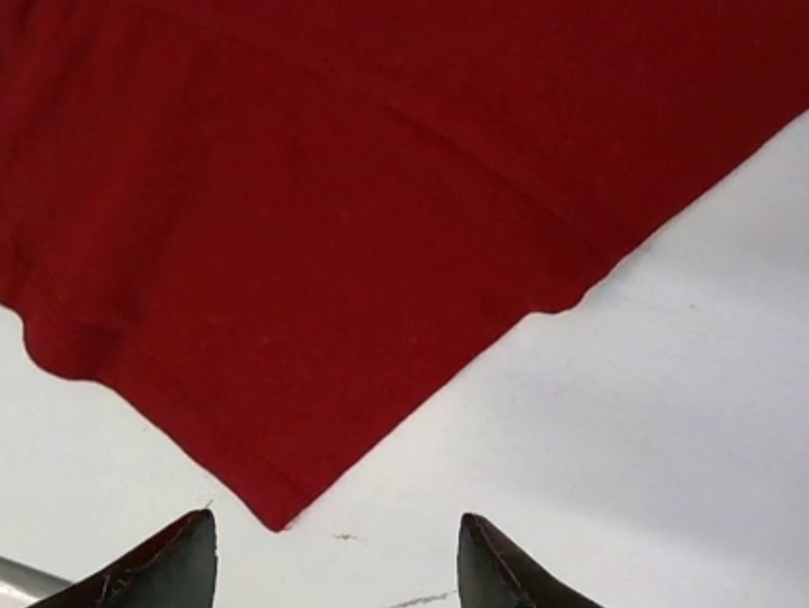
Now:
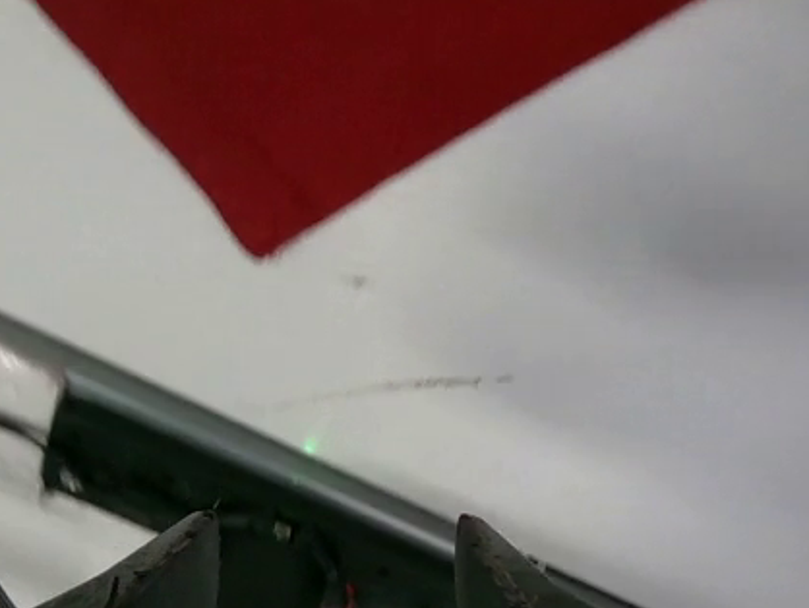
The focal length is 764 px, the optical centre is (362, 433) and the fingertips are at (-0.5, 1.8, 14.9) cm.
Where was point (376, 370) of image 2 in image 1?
[374, 600]
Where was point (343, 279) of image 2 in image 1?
[335, 538]
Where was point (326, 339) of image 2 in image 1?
[334, 583]
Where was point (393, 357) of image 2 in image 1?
[384, 587]
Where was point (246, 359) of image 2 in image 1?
[282, 607]
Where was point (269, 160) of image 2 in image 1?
[272, 469]
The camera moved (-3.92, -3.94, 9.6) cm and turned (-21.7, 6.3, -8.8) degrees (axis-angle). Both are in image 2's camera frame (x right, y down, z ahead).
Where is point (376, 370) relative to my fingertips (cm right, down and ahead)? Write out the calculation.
Match in image 1: (374, 600)
Lens distortion: small
Without the rotation = (374, 600) rotated by (21.7, -6.3, 8.8) degrees = (286, 301)
Shift in x = 286 - 376 = -90 px
Pixels from centre = 286 - 362 = -76 px
Depth = (focal length * move right - pixels from centre * move ahead) / shift = (764 * (-3.92) - (-76) * 9.6) / (-90) = (-2994.88 - (-729.6)) / (-90) = -2265.28 / (-90) = 25.2 cm
Right of the camera = (x - centre x) * depth / focal length = (376 - 362) * 25.2 / 764 = 0.5 cm
Down from the camera = (y - centre y) * depth / focal length = (370 - 433) * 25.2 / 764 = -2.1 cm
From the fingertips = (right, down, depth) - fingertips = (0.5, -2.1, 25.2) - (-0.5, 1.8, 14.9) = (1.0, -3.9, 10.3) cm
Between the fingers? no
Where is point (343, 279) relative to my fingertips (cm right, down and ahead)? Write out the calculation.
Match in image 1: (335, 538)
Lens distortion: small
Without the rotation = (335, 538) rotated by (21.7, -6.3, 8.8) degrees = (255, 232)
Shift in x = 255 - 343 = -88 px
Pixels from centre = 255 - 362 = -107 px
Depth = (focal length * move right - pixels from centre * move ahead) / shift = (764 * (-3.92) - (-107) * 9.6) / (-88) = (-2994.88 - (-1027.2)) / (-88) = -1967.68 / (-88) = 22.4 cm
Right of the camera = (x - centre x) * depth / focal length = (343 - 362) * 22.4 / 764 = -0.6 cm
Down from the camera = (y - centre y) * depth / focal length = (279 - 433) * 22.4 / 764 = -4.5 cm
From the fingertips = (right, down, depth) - fingertips = (-0.6, -4.5, 22.4) - (-0.5, 1.8, 14.9) = (-0.1, -6.3, 7.5) cm
Between the fingers? no
